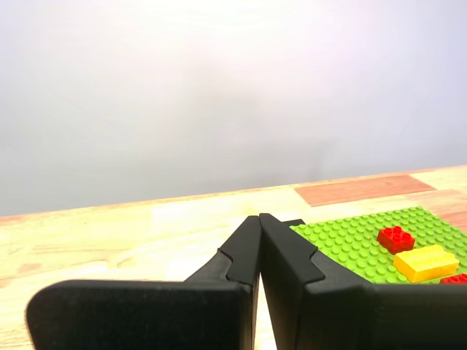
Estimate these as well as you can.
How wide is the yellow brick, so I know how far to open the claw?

around 39 millimetres

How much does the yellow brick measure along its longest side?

around 69 millimetres

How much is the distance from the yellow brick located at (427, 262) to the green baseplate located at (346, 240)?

around 99 millimetres

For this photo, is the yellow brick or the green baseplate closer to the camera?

the yellow brick

